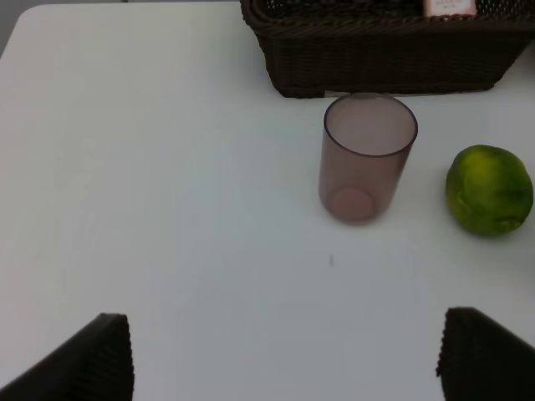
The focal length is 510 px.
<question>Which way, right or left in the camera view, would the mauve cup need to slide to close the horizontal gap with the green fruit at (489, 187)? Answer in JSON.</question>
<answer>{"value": "right"}</answer>
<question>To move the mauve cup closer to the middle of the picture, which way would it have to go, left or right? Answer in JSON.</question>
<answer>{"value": "left"}</answer>
